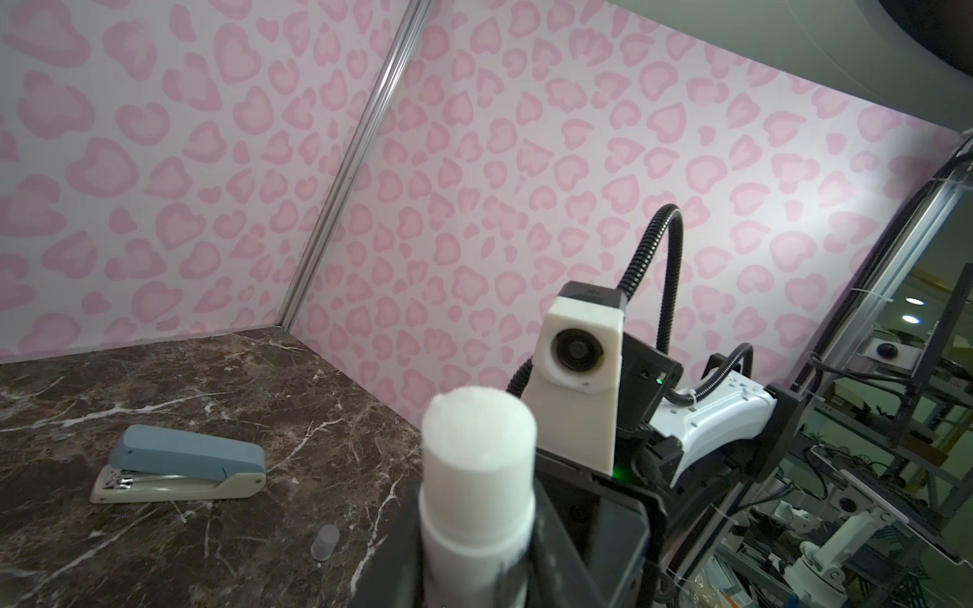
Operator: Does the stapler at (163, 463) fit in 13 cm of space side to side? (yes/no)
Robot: Yes.
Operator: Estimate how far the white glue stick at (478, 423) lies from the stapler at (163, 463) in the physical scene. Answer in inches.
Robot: About 18.1 in.
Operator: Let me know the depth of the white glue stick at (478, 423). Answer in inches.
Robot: About 2.6 in.
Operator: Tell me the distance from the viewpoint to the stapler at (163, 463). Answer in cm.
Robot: About 35.9 cm.
